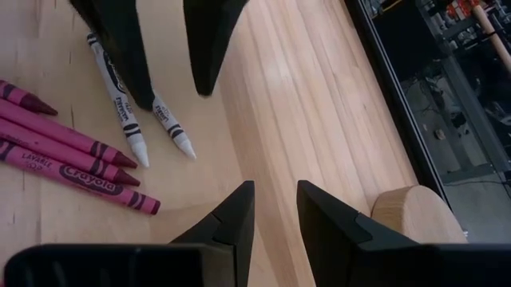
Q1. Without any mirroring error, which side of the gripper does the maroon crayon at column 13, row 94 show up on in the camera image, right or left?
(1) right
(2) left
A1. 2

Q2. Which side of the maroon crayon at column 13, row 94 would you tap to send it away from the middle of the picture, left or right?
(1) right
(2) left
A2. 1

